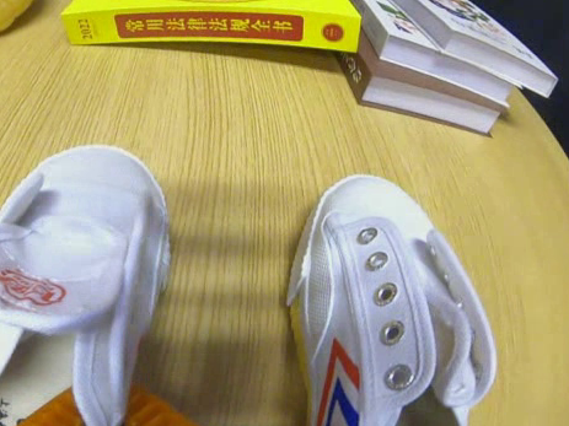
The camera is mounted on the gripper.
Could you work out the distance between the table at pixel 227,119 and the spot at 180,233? 0.117 m
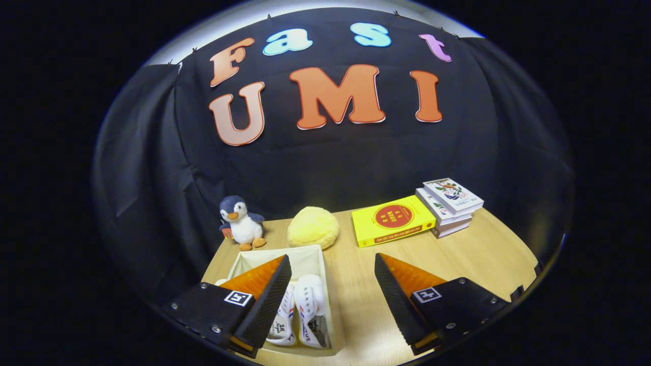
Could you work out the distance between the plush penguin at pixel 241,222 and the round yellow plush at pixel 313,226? 0.254 m
